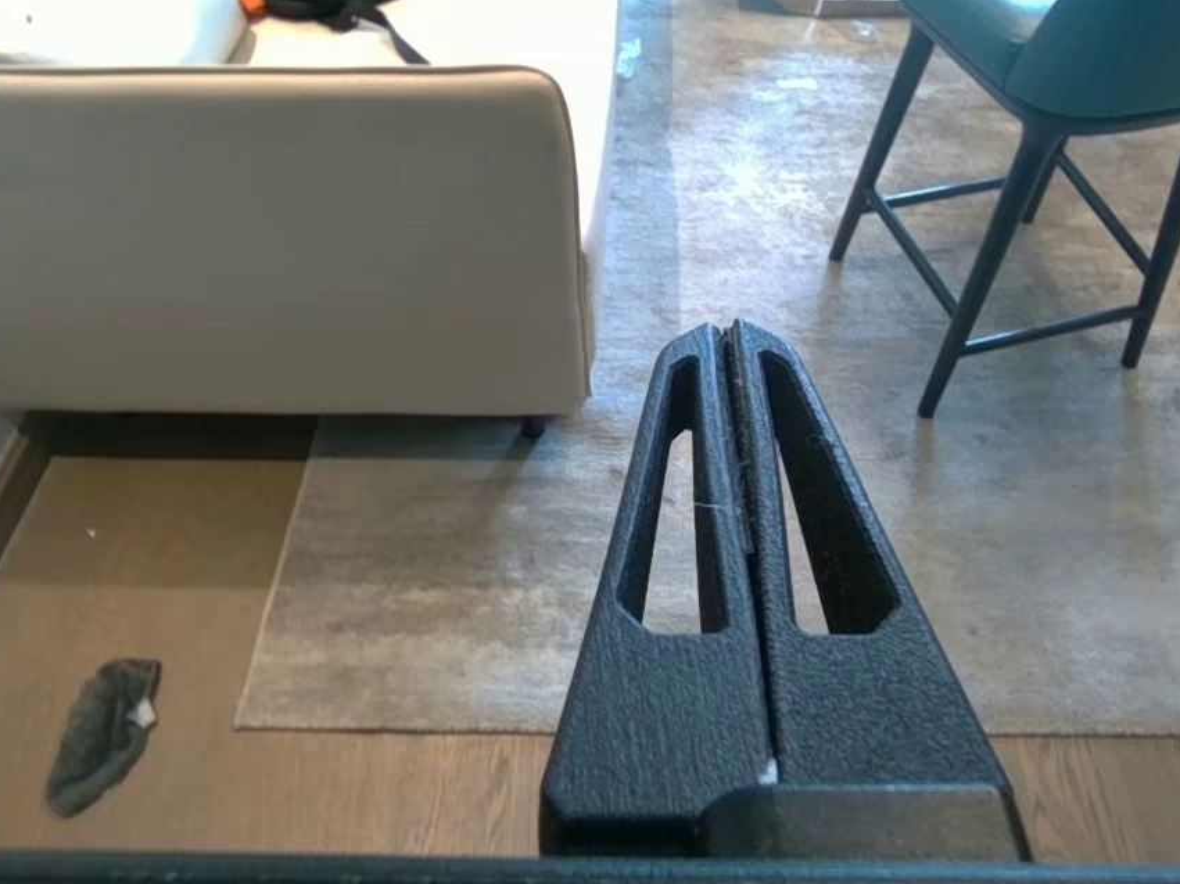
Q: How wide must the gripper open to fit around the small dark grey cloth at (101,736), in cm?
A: 10.8
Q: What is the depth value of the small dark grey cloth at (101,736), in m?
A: 1.095
